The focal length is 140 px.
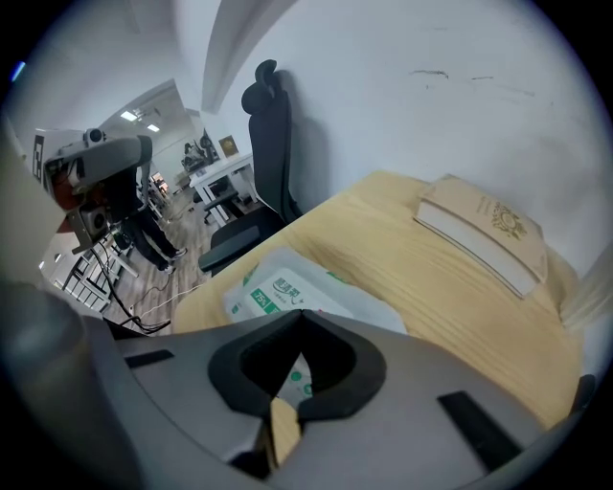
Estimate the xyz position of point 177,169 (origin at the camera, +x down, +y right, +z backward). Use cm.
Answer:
(-241.2, -434.3, -365.1)

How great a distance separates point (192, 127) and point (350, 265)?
20.219 ft

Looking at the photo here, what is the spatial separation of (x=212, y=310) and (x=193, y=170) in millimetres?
3106

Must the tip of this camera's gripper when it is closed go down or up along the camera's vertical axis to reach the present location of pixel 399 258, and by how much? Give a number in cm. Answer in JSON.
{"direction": "up", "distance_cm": 2.7}

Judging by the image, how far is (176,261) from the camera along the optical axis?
1693mm

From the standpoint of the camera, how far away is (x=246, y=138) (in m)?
1.067

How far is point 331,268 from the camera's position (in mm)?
204

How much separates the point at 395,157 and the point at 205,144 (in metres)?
2.426

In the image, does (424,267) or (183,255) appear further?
(183,255)

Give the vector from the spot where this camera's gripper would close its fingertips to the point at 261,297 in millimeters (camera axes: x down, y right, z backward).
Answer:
(5, -39, -34)

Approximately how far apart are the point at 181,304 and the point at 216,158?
2324mm

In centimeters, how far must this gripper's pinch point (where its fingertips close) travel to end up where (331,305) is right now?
3.7

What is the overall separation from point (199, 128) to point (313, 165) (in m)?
5.216

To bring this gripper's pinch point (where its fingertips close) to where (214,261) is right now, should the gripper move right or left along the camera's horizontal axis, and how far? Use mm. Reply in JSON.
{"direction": "left", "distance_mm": 292}

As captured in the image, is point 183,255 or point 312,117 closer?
point 312,117

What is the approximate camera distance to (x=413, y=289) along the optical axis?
0.150 metres

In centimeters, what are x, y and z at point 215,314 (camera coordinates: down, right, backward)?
(11.5, -14.2, -19.0)

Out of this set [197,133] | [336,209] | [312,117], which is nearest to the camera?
[336,209]

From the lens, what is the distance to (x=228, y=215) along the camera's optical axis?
6.619 feet

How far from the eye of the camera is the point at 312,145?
0.543 meters

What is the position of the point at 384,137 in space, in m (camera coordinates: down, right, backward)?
(-0.275, 0.209, -0.307)

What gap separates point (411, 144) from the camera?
264mm

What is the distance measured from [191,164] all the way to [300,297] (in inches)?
132.01

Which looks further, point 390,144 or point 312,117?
point 312,117

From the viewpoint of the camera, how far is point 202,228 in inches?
83.52

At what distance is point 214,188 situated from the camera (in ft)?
6.301

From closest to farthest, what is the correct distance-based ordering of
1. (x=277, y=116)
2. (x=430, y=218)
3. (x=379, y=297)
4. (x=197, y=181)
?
1. (x=379, y=297)
2. (x=430, y=218)
3. (x=277, y=116)
4. (x=197, y=181)
